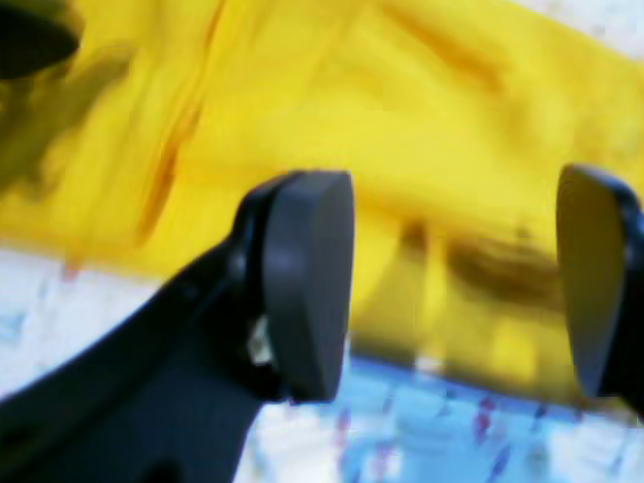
Does the surface at <362, 81> lie beyond 500 millimetres of the camera? Format: JSON
Answer:
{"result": false}
How far is the surface at <127, 102> from me, looking through this camera, in millimeters? Format: JSON
Answer:
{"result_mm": 311}
How far is the surface at <250, 145> located from the surface at <308, 390>, in millimeters? Format: JSON
Answer:
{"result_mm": 216}
Range to the surface at <250, 145>, in millimeters? Format: JSON
Answer:
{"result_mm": 295}
Need the closer of the surface at <308, 390> and the surface at <440, 306> to the camera. Format: JSON
Answer:
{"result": "surface at <308, 390>"}
Between the surface at <127, 102> and the surface at <557, 349>, what's the distance, in millimeters? Format: JSON
Answer:
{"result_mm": 257}
